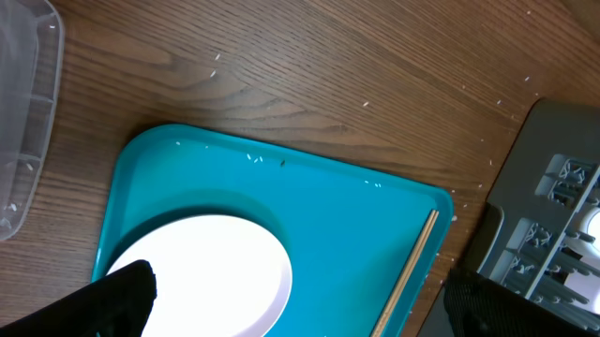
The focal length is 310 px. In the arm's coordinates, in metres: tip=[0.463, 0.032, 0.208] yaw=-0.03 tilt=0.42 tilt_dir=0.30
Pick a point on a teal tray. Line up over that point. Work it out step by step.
Teal tray: at (344, 212)
Going straight down, the gripper lands at: (212, 140)
Gap right in the image ≈ 0.146 m
Gap up in the image ≈ -0.100 m
Image right, in the arm's axes = (cos(yaw), sin(yaw)) = (cos(-0.03), sin(-0.03)) = (1.000, -0.030)
Image up, in the arm's axes = (-sin(yaw), cos(yaw)) = (0.030, 1.000)
Move = gap right · image right + gap up · image up = 0.146 · (1.000, -0.030) + (-0.100) · (0.030, 1.000) = (0.143, -0.104) m
Goal = tip + move = (0.463, 0.032) + (0.143, -0.104) = (0.606, -0.072) m
Distance to move = √(0.143² + (-0.104)²) = 0.177 m
Lined up to begin with (within 0.02 m)? 0.177 ≥ 0.02, so no
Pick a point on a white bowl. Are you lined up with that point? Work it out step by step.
White bowl: at (217, 257)
Going straight down, the gripper lands at: (212, 140)
Gap right in the image ≈ -0.004 m
Gap up in the image ≈ -0.120 m
Image right, in the arm's axes = (cos(yaw), sin(yaw)) = (cos(-0.03), sin(-0.03)) = (1.000, -0.030)
Image up, in the arm's axes = (-sin(yaw), cos(yaw)) = (0.030, 1.000)
Move = gap right · image right + gap up · image up = -0.004 · (1.000, -0.030) + (-0.120) · (0.030, 1.000) = (-0.008, -0.120) m
Goal = tip + move = (0.463, 0.032) + (-0.008, -0.120) = (0.455, -0.088) m
Distance to move = √((-0.008)² + (-0.120)²) = 0.120 m
Lined up (within 0.02 m)? 0.120 ≥ 0.02, so no
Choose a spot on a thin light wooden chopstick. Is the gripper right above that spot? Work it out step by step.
Thin light wooden chopstick: at (411, 262)
Going straight down, the gripper lands at: (212, 140)
Gap right in the image ≈ 0.260 m
Gap up in the image ≈ -0.200 m
Image right, in the arm's axes = (cos(yaw), sin(yaw)) = (cos(-0.03), sin(-0.03)) = (1.000, -0.030)
Image up, in the arm's axes = (-sin(yaw), cos(yaw)) = (0.030, 1.000)
Move = gap right · image right + gap up · image up = 0.260 · (1.000, -0.030) + (-0.200) · (0.030, 1.000) = (0.254, -0.208) m
Goal = tip + move = (0.463, 0.032) + (0.254, -0.208) = (0.717, -0.176) m
Distance to move = √(0.254² + (-0.208)²) = 0.328 m
Lined up (within 0.02 m)? 0.328 ≥ 0.02, so no
